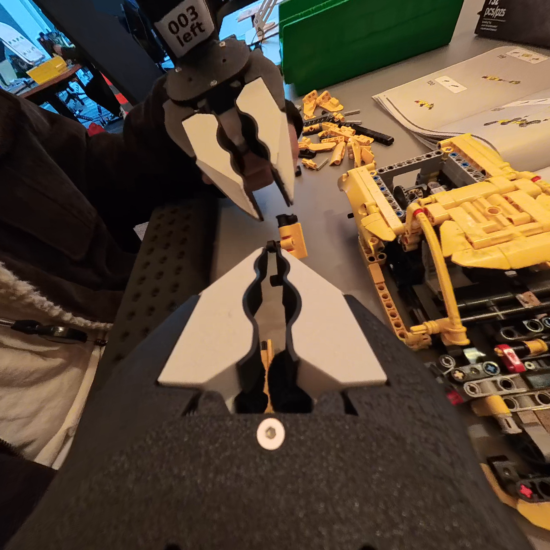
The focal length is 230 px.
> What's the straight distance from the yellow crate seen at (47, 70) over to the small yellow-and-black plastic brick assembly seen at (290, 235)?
Approx. 369.1 cm.
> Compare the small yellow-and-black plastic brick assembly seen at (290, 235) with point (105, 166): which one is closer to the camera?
The small yellow-and-black plastic brick assembly seen at (290, 235).
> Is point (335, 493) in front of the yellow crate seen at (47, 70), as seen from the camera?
Yes.
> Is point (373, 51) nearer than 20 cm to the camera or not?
No.
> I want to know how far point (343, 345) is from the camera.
Approx. 7.4 cm.
